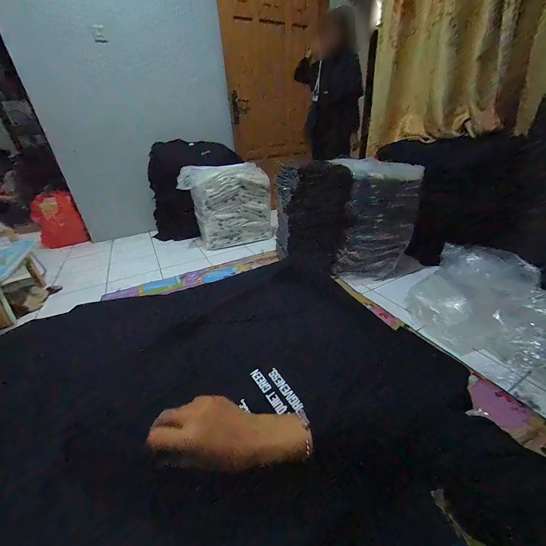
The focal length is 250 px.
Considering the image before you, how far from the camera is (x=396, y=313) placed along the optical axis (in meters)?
1.125

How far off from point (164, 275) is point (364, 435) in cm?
146.5

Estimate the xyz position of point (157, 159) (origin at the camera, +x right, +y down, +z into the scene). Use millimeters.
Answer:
(-937, -923, 2007)

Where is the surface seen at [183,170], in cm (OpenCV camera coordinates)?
(-57.9, -66.7, 160.8)

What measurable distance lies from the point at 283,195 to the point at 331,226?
0.297 meters

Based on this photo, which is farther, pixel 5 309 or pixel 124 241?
pixel 124 241

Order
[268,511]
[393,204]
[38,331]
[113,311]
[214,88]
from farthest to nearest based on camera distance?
1. [214,88]
2. [393,204]
3. [113,311]
4. [38,331]
5. [268,511]

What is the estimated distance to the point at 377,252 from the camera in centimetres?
128.0

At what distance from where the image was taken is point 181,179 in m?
1.642

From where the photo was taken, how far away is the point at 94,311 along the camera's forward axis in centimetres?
51.3

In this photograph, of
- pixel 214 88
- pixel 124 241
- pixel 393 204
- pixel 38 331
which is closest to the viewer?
pixel 38 331

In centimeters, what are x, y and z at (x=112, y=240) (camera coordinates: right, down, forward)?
(-140.6, -28.1, 217.3)

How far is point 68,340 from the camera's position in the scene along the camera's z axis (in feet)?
1.541

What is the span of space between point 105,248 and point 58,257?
1.047 feet

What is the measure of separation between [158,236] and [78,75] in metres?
1.184

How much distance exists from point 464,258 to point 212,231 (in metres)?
1.508

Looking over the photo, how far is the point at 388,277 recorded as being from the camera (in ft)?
4.340

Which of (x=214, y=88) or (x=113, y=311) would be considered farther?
(x=214, y=88)

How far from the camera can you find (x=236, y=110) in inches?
79.05

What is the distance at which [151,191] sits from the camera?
2.115 meters

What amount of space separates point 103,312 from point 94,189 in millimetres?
2028

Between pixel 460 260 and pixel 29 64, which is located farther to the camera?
pixel 29 64

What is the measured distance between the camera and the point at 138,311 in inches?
22.05
